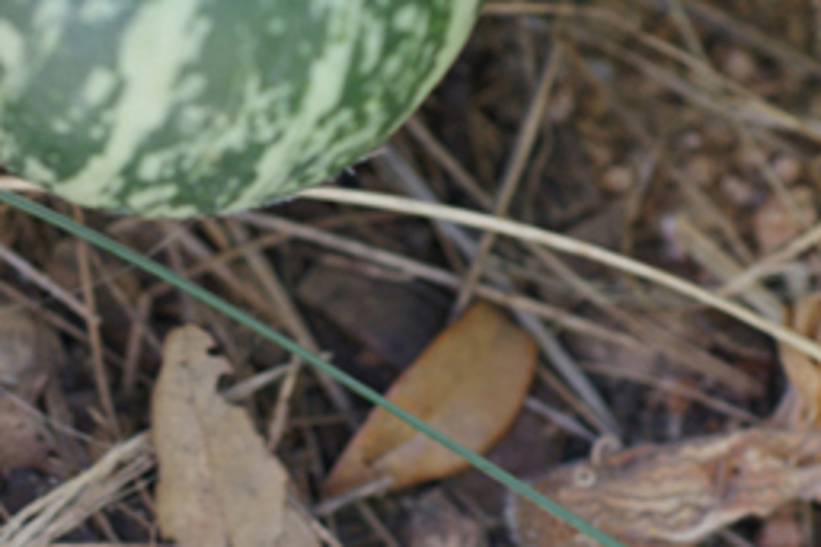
Question: How far is the point at [704, 363] from me, looking through this camera?
Answer: It's roughly 37.9 centimeters from the lens.

Question: Compute the depth of the dried plant debris at [742, 459] in camera coordinates.
Answer: It's roughly 36.4 centimeters from the lens.

Question: Can you tell how far the yellow dried leaf at [445, 401] is from the camera?
Answer: Looks like 37.0 centimeters.

Question: What's the distance from my viewpoint to the point at [793, 228]?
Answer: Estimated at 38.6 centimeters.

Question: the depth at the point at [662, 103]?
Answer: 39.5 centimeters from the camera.

Question: Depth to the point at [202, 539], please.
Answer: Around 34.8 centimeters.

